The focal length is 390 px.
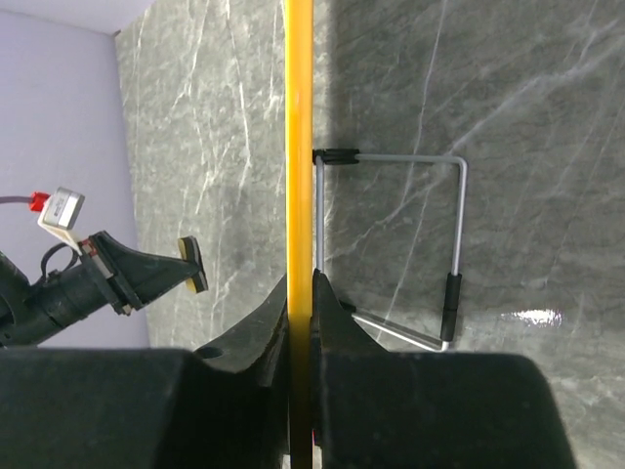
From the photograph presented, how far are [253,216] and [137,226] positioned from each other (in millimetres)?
470

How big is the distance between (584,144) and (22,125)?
0.887 metres

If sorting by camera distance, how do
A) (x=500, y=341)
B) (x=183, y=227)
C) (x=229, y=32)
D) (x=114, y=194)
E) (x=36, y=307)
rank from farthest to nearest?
(x=114, y=194) → (x=183, y=227) → (x=229, y=32) → (x=36, y=307) → (x=500, y=341)

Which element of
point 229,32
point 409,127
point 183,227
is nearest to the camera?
point 409,127

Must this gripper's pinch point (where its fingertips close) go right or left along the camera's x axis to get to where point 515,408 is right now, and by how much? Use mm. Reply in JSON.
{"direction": "right", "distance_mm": 21}

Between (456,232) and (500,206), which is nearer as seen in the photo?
(500,206)

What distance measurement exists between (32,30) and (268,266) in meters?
0.680

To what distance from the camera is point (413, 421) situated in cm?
2.9

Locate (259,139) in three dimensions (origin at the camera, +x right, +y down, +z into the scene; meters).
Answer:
(-0.072, -0.110, 0.452)

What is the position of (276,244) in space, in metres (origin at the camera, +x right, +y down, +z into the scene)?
(-0.051, 0.014, 0.456)

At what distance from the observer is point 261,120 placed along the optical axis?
1.461 ft

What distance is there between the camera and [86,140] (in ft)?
2.586

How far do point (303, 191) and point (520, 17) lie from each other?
0.752 feet

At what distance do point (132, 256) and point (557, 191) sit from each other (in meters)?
0.426

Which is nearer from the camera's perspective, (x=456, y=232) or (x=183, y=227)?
(x=456, y=232)

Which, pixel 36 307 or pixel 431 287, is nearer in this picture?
pixel 431 287

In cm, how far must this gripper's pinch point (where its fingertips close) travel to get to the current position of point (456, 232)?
17.3

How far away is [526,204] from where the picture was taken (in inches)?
9.70

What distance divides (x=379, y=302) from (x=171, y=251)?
19.11 inches

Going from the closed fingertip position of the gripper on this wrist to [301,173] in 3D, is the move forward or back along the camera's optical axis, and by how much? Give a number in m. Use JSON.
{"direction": "back", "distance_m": 0.061}

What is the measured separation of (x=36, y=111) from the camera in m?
0.730

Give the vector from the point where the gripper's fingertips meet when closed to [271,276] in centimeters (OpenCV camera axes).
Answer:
(-5.4, 3.5, 32.3)

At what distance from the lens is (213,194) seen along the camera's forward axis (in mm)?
555

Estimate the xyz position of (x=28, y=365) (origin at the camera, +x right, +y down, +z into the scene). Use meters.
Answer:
(-0.025, 0.011, 0.033)

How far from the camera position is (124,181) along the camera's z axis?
2.762 feet

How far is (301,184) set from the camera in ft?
0.291

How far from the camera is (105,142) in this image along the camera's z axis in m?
0.812
